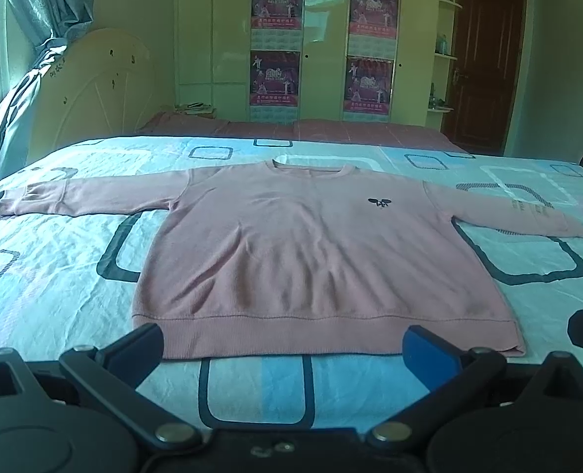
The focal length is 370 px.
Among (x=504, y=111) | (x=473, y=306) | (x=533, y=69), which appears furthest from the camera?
(x=504, y=111)

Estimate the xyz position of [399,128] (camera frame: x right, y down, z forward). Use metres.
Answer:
(0.708, -0.711, 2.276)

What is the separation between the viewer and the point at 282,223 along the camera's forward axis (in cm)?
58.7

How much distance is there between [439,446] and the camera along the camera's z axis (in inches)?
2.10

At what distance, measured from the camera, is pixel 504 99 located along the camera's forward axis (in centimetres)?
321.3

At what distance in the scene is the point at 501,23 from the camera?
279.2 centimetres

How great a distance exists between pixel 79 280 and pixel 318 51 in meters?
2.70

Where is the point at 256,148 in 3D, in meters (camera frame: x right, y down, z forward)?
(-0.091, -0.234, 0.953)

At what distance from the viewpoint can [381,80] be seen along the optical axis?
273.0 cm

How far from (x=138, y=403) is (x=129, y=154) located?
0.91 metres

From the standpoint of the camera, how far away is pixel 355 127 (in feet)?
7.27

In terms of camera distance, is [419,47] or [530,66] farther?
[530,66]

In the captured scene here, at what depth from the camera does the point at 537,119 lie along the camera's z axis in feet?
9.67

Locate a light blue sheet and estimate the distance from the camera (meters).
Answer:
[21, 280], 0.395 meters

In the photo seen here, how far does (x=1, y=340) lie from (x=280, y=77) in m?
2.78

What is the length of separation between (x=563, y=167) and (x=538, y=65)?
9.237ft

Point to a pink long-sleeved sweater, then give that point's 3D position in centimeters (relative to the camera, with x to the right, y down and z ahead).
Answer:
(318, 250), at (3.8, 2.0, 52.1)

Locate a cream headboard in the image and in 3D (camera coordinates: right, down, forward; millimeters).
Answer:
(96, 87), at (-879, -676, 1393)

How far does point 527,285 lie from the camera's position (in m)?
0.47

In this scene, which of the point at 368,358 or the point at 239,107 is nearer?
the point at 368,358
